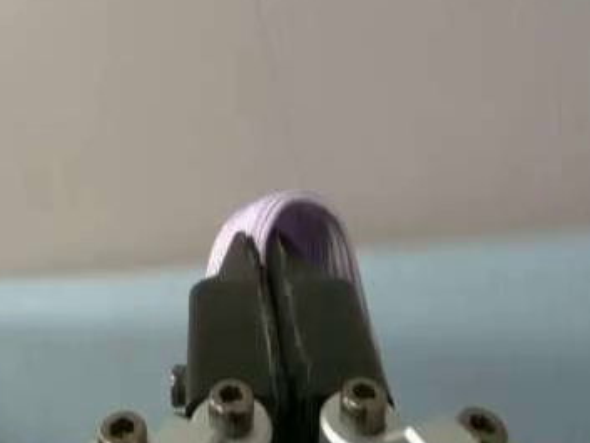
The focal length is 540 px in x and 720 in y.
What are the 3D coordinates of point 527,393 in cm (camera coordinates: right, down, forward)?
(20.5, 11.6, 51.4)

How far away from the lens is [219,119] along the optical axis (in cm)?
74.5

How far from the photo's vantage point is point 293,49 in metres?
0.658

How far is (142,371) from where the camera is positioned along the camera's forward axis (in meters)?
0.811

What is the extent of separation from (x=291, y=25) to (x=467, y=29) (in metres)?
0.192

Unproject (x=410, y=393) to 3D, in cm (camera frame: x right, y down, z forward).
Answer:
(11.7, 13.4, 57.8)

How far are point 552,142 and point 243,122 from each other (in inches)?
14.03

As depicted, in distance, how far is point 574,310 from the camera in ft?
1.588

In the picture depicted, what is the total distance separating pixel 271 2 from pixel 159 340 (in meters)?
0.382

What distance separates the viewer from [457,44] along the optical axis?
569 mm

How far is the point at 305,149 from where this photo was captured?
27.43 inches

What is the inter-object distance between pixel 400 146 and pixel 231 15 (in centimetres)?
23.7

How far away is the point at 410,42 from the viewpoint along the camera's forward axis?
59.1 cm

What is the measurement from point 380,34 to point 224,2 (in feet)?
0.648

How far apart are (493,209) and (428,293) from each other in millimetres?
107

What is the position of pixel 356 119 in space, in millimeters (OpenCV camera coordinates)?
(68, -87, 650)

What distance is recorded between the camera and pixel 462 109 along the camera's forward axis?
589mm

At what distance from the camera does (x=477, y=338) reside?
1.732ft
